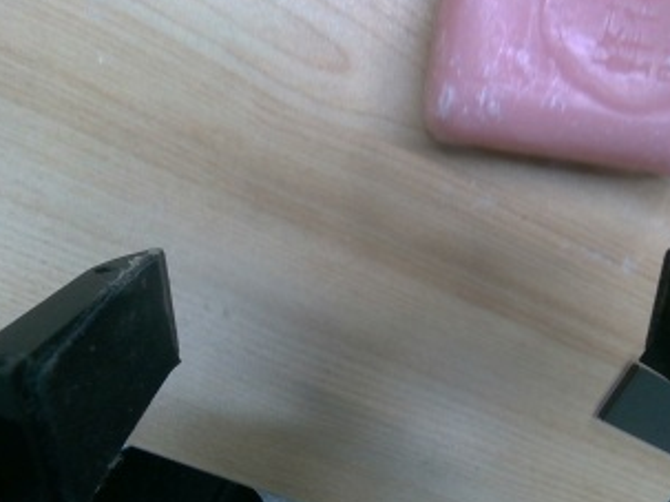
What distance is there between the pink soap bar near 626,67 and the point at 264,111?
8 cm
how far away is the point at 507,118 from the camera in this shot
9 cm
Say the depth of the point at 264,111.
13 cm
dist the point at 244,281 to the point at 498,465?
10 cm
What's the length of the vector from the point at 175,147 to the point at 564,171?
10 cm
The point at 244,281 vs the pink soap bar near 626,67, which is nearer the lens?
The pink soap bar near 626,67
When you look at this photo, can you tell me which of the two, the point at 498,465 or the point at 410,96, is positioned farther away from the camera that took it?
The point at 498,465
